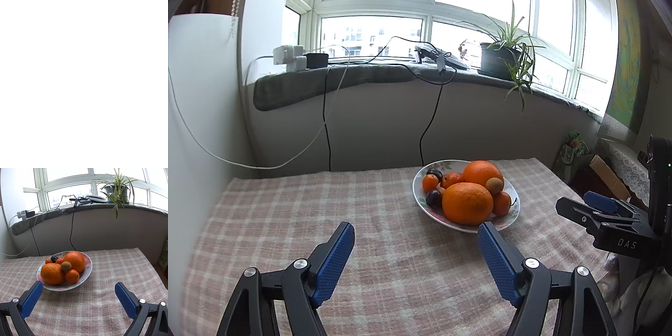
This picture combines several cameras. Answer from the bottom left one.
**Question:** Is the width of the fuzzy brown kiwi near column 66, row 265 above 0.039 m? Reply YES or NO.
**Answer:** NO.

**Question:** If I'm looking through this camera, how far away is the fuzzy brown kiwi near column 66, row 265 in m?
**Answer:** 0.216 m.

